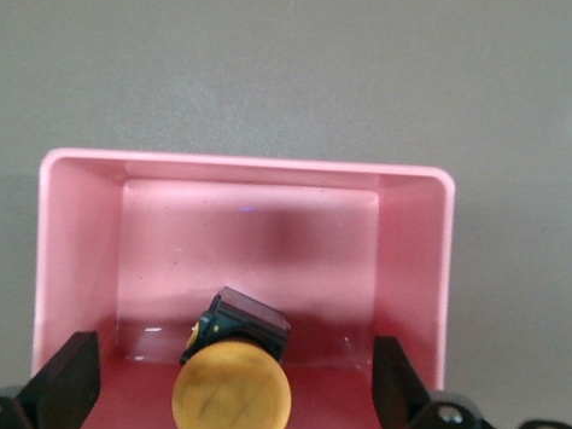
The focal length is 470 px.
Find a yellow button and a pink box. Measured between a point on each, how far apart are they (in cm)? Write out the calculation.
Yellow button: at (232, 399), depth ≈ 14.9 cm
Pink box: at (338, 244), depth ≈ 23.2 cm
Offset in the image plane ≈ 5.9 cm
Depth offset = 23.2 - 14.9 = 8.3 cm
Total distance = sqrt(offset in the image plane^2 + depth offset^2) = sqrt(5.9^2 + 8.3^2) = 10.2 cm
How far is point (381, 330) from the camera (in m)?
0.22
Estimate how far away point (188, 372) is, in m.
0.15
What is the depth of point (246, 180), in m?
0.22
